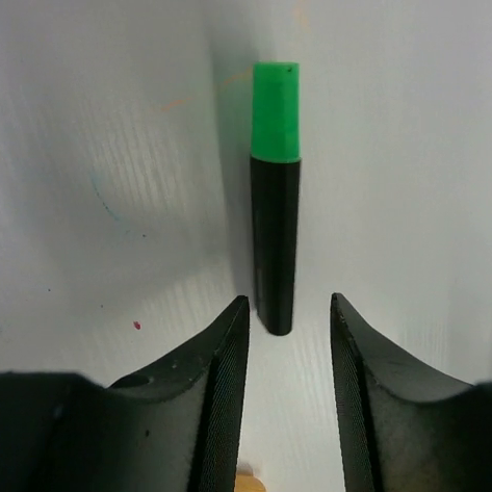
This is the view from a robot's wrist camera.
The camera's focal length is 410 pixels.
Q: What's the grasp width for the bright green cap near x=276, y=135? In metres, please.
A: 0.016 m.
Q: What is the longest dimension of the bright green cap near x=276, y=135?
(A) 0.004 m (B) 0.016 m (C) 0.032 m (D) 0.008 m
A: (C)
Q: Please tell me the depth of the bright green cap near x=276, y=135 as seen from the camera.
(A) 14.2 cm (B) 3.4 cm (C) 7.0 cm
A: (A)
